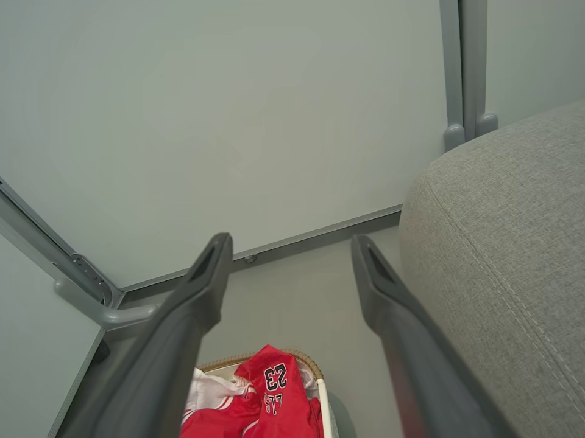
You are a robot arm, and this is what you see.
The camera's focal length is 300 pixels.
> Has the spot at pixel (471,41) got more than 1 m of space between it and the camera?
Nope.
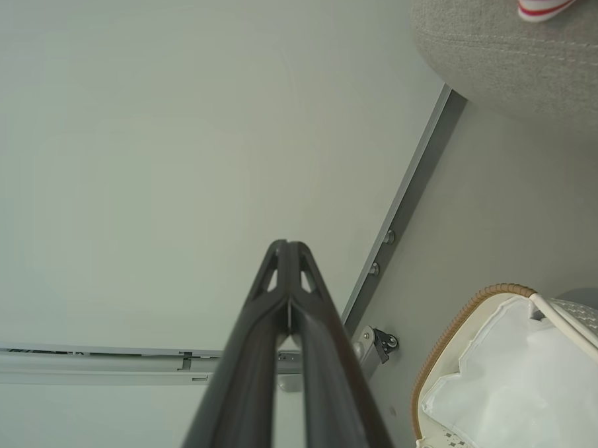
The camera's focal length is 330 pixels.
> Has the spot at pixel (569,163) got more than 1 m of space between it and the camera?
Nope.
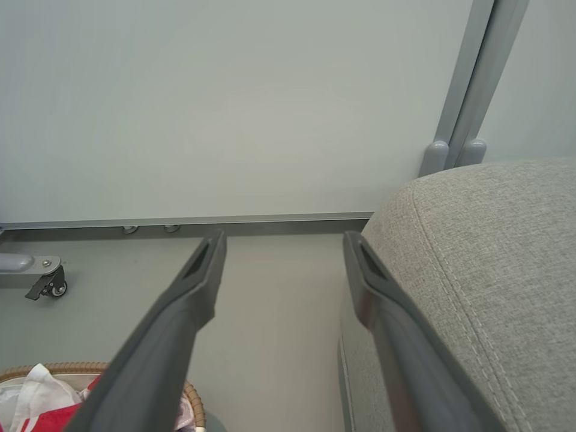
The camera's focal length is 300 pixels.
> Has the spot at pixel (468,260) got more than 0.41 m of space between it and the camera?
Nope.
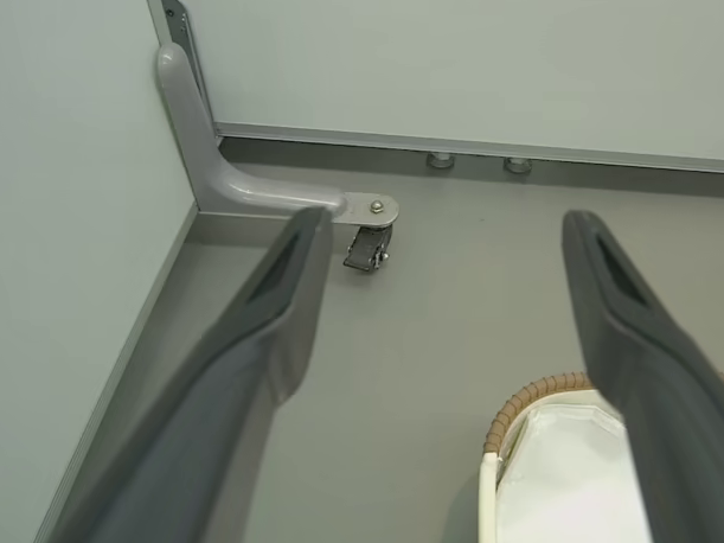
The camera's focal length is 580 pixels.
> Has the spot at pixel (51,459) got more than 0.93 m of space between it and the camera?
Nope.
